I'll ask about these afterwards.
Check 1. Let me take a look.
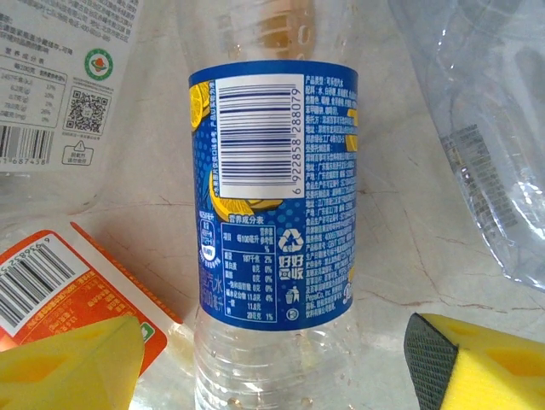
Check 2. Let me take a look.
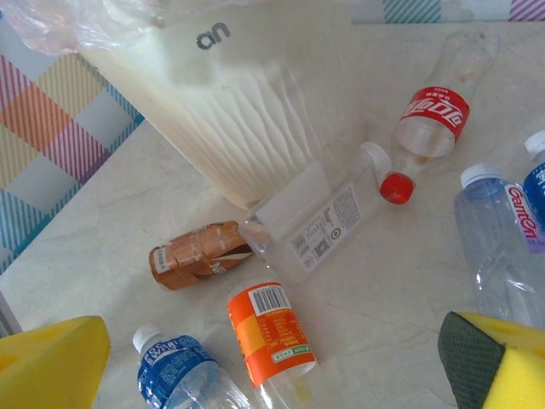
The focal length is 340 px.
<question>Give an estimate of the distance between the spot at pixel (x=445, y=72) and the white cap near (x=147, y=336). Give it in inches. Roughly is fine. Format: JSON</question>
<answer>{"result_in": 18}</answer>
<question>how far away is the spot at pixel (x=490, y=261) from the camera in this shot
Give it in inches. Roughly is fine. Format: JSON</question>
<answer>{"result_in": 10}</answer>
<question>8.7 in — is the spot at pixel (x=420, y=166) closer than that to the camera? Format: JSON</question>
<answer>{"result": false}</answer>
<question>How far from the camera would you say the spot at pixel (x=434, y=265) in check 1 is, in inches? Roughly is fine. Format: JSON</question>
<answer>{"result_in": 5}</answer>
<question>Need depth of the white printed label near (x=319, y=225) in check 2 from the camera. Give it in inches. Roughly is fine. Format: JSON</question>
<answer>{"result_in": 13}</answer>
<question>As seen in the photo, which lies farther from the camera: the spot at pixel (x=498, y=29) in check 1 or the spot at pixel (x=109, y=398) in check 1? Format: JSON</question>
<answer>{"result": "spot at pixel (x=498, y=29) in check 1"}</answer>
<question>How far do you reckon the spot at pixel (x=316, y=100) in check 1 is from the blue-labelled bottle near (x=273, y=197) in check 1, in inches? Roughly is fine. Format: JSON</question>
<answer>{"result_in": 1}</answer>
